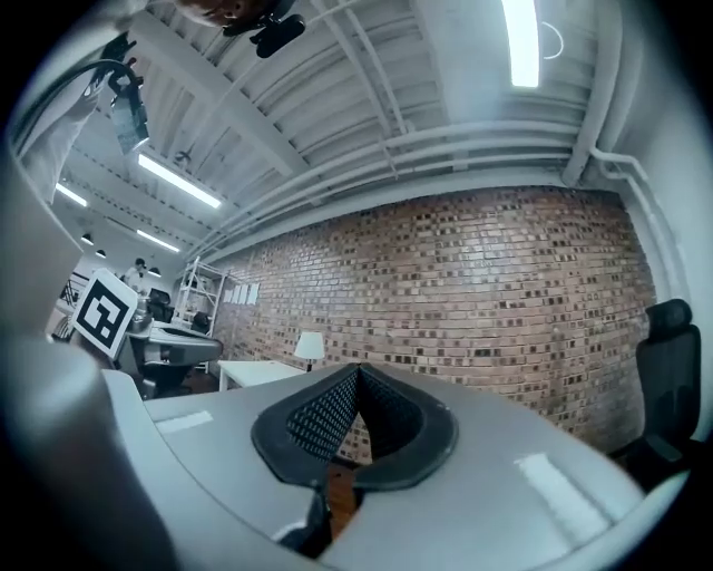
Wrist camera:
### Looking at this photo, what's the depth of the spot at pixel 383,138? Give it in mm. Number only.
1141

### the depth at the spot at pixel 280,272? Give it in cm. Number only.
194.9

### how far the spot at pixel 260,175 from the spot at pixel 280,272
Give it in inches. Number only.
53.7

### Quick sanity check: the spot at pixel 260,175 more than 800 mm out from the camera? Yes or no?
Yes

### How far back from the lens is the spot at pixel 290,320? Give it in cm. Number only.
164.8

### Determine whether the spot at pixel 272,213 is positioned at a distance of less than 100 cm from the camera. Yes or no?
No

